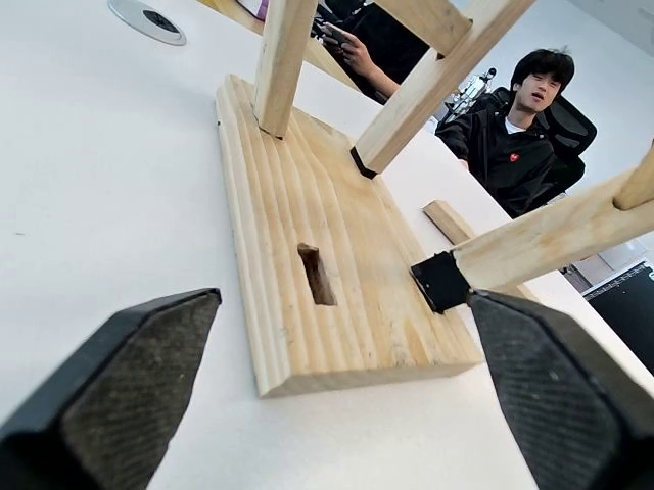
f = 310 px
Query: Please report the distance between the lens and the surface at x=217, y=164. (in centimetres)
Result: 20.1 cm or so.
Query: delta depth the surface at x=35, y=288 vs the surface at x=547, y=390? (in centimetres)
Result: It's 4.5 cm deeper.
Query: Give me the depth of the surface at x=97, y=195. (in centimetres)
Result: Approximately 14.1 cm.
